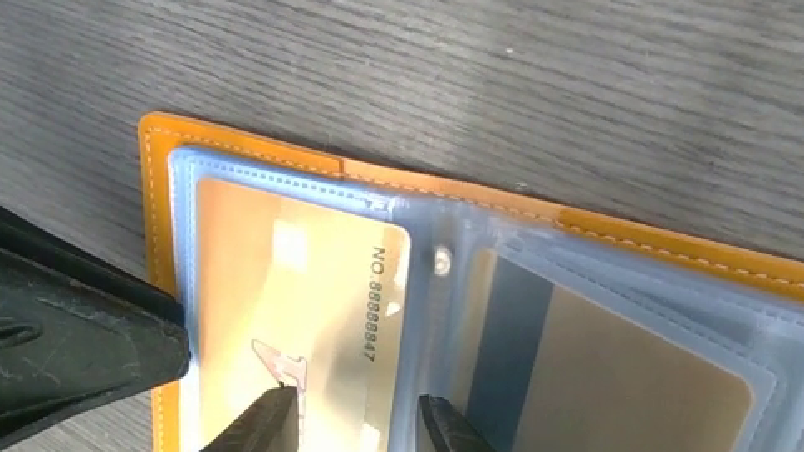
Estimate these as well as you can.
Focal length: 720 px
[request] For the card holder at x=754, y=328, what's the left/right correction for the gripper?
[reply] 2.7 inches to the right
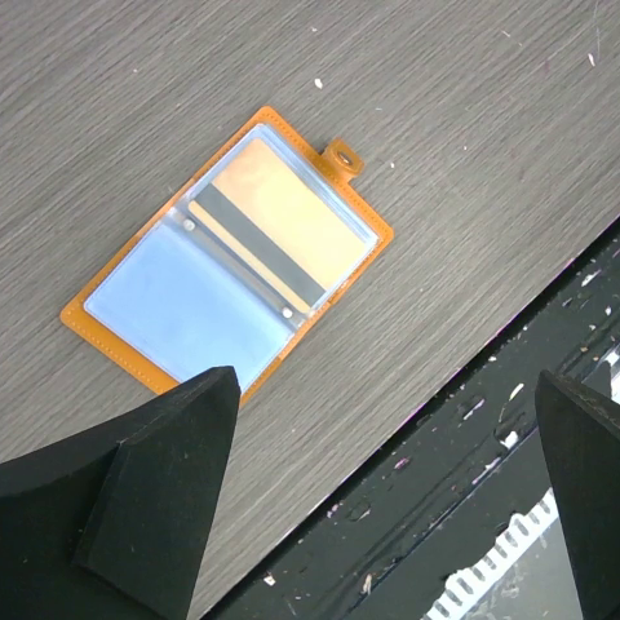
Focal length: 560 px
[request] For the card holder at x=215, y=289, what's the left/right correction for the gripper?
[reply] 3.7 inches to the left
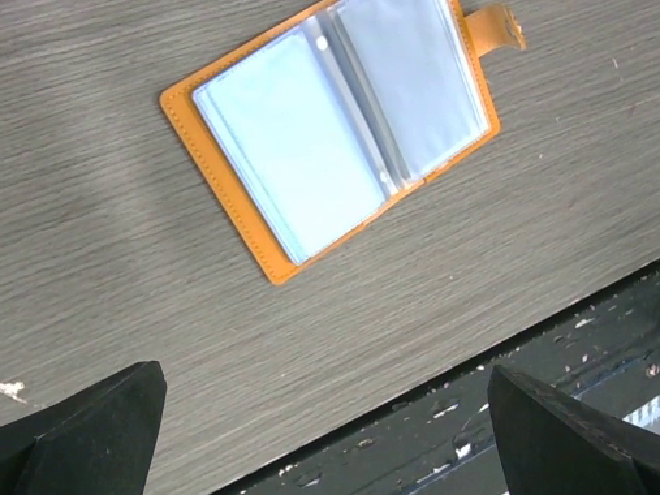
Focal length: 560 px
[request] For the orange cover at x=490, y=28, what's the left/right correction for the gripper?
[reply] 3.4 inches to the right
